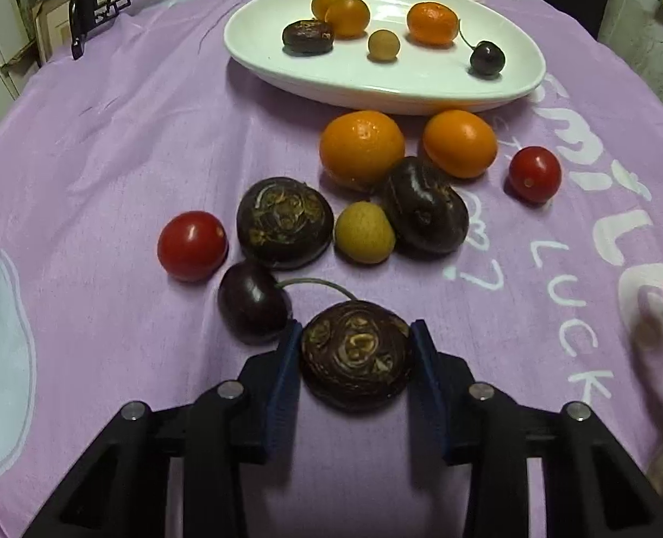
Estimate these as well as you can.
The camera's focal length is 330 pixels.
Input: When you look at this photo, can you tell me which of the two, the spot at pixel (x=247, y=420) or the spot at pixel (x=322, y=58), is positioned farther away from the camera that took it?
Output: The spot at pixel (x=322, y=58).
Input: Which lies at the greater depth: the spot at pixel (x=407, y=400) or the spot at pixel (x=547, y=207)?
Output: The spot at pixel (x=547, y=207).
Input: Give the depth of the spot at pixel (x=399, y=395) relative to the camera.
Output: Roughly 11.8 cm.
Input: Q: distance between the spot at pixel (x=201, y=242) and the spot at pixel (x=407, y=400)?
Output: Roughly 10.0 cm.
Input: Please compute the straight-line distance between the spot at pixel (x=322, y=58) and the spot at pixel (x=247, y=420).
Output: Roughly 23.8 cm.
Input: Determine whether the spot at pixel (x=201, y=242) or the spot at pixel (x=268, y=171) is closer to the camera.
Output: The spot at pixel (x=201, y=242).
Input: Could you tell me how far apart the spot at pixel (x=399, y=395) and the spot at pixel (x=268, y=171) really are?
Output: Roughly 12.4 cm.
